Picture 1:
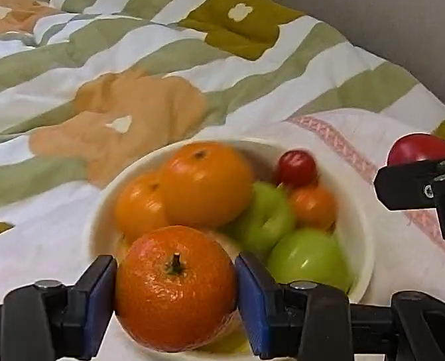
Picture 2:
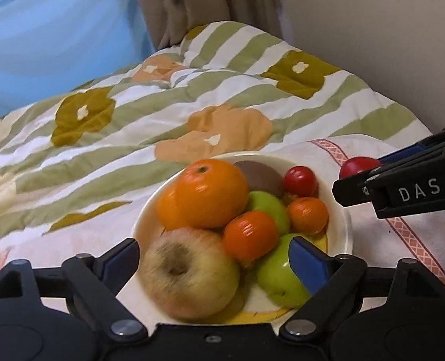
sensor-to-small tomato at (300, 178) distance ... 26cm.
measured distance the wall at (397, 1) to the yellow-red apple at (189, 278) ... 91cm.
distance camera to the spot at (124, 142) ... 75cm.
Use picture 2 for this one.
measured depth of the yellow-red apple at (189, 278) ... 20cm.
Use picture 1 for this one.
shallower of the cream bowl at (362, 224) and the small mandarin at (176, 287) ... The small mandarin.
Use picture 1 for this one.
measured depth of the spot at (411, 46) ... 100cm.
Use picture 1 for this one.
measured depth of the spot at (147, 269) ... 13cm.
